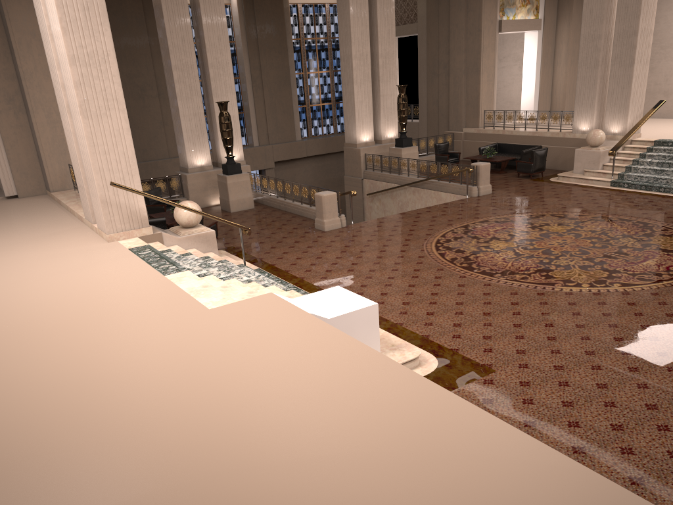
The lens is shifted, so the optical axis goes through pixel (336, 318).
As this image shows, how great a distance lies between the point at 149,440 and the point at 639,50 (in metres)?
16.8

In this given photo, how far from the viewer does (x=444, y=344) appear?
7301mm

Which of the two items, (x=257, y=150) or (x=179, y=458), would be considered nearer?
(x=179, y=458)

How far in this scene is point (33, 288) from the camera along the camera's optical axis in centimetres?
741

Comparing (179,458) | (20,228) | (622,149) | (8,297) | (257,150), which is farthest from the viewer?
(257,150)

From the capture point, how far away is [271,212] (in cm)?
1525

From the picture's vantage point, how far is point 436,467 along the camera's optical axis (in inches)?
140

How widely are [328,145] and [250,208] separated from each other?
11172 mm

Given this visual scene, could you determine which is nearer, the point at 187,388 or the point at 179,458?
the point at 179,458

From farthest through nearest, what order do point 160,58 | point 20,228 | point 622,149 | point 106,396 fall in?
point 160,58
point 622,149
point 20,228
point 106,396

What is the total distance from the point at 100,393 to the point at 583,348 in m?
5.38

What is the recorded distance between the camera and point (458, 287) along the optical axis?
360 inches

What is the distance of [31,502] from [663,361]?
6.32m

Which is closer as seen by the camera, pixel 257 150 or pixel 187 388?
pixel 187 388

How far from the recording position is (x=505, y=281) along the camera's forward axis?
9266 mm

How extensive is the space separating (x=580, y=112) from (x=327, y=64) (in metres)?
12.5

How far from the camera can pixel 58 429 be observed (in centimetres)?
426

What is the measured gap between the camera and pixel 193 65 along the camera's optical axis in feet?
50.9

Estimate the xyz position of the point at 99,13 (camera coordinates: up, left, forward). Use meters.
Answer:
(4.45, 3.45, 8.44)

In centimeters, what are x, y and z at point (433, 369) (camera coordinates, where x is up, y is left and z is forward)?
(-59, -112, 671)

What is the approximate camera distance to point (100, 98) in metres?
8.76

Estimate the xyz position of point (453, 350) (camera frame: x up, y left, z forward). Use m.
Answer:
(-0.39, -1.44, 7.13)

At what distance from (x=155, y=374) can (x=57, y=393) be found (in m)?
0.78
